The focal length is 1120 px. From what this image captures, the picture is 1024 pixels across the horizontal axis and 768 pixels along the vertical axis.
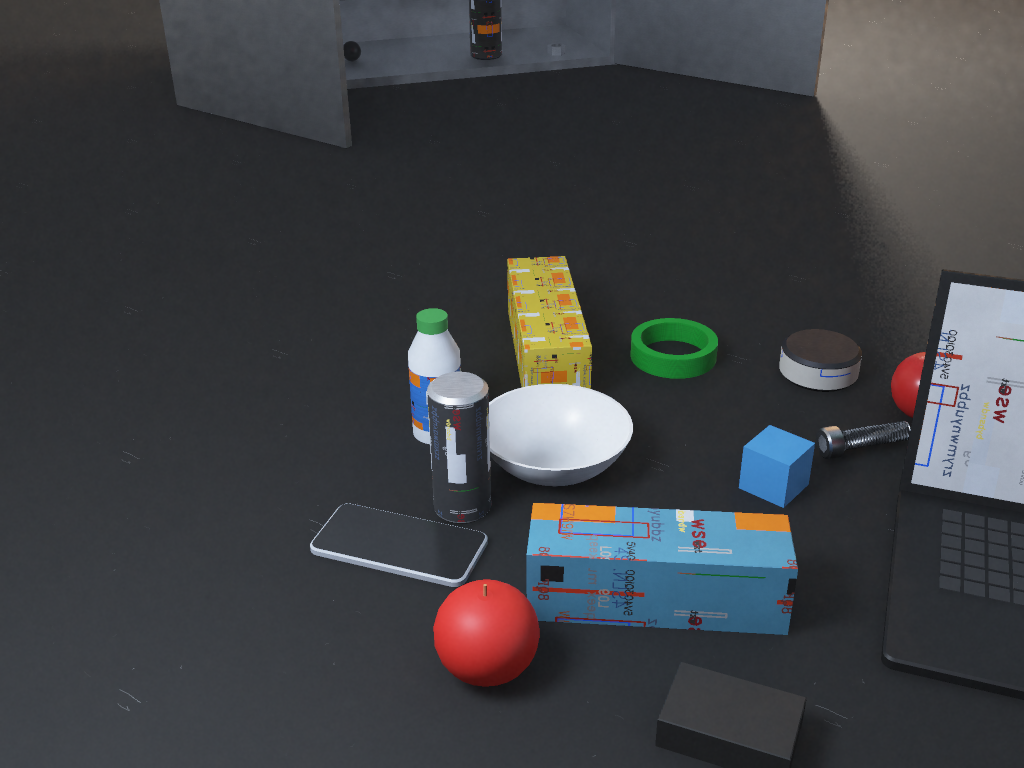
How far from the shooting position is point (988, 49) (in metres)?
2.371

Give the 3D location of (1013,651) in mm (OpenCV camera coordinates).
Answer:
(384, 205, 854)

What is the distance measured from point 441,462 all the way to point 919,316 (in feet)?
2.232

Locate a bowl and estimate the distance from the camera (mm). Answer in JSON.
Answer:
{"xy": [557, 433], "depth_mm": 1125}

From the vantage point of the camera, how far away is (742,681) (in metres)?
0.809

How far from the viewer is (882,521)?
1.010m

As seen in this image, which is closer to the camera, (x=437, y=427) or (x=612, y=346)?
(x=437, y=427)

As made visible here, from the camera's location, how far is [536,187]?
171.9cm

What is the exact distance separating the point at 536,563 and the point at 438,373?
0.891ft

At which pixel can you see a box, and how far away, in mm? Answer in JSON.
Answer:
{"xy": [661, 568], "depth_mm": 864}

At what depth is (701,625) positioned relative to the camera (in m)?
0.890

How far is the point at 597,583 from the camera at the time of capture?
34.55 inches

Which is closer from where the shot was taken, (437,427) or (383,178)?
(437,427)

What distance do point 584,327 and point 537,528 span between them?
0.340m

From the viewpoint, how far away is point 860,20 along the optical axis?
8.524ft

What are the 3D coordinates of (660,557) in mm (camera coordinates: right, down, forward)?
(115, 134, 864)

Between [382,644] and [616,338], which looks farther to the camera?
[616,338]

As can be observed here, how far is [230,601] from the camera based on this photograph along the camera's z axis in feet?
3.047

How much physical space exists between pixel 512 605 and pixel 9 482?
1.811ft
